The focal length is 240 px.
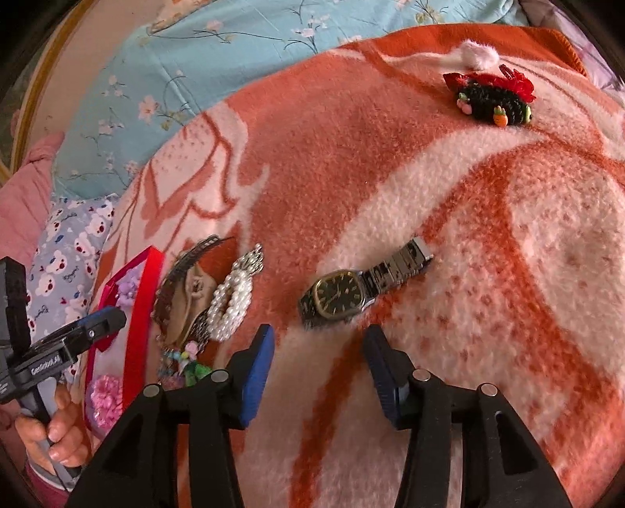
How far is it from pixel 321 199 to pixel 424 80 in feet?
0.654

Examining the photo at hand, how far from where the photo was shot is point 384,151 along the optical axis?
0.175 m

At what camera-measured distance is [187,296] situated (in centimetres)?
21.1

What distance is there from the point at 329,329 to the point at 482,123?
7.94 inches

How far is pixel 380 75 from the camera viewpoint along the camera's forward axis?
0.789ft

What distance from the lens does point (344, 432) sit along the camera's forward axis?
91mm

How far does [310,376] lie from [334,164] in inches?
6.96

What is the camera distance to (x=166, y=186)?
0.399 metres

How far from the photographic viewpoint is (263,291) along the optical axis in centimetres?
18.0

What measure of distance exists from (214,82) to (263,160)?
25.7 cm

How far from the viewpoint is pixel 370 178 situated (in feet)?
0.561

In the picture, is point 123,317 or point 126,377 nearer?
point 123,317

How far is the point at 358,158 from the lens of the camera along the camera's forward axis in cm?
19.1

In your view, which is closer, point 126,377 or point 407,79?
point 126,377

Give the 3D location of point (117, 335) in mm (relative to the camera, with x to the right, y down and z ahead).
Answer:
(-319, 108, 276)

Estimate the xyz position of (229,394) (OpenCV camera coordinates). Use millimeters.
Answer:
(-30, 44, 70)

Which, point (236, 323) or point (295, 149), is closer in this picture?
point (236, 323)

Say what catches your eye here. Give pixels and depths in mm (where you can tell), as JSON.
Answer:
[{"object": "orange blanket", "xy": [488, 235], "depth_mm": 107}, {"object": "steel-band black-dial wristwatch", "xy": [340, 299]}]
